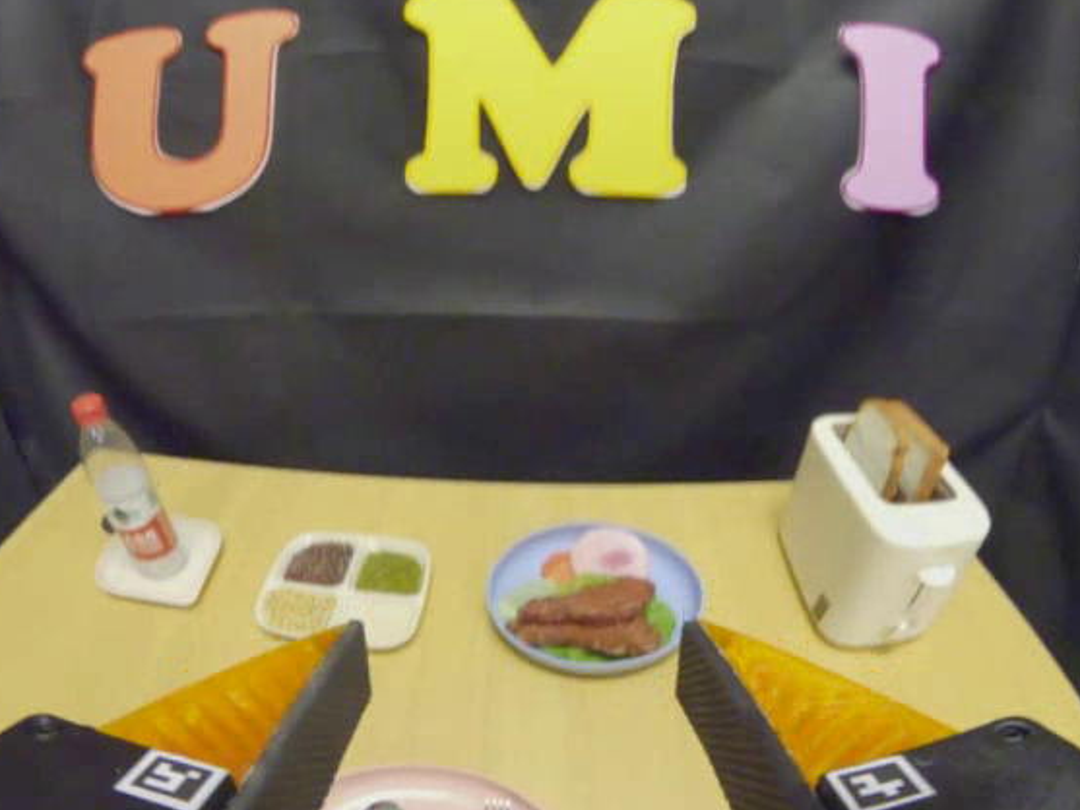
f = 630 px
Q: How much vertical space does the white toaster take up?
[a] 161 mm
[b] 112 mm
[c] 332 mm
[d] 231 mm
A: [a] 161 mm
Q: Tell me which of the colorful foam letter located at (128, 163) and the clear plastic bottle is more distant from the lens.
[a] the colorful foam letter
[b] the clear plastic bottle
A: [a] the colorful foam letter
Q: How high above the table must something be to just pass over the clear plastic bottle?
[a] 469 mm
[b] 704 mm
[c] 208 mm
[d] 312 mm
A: [c] 208 mm
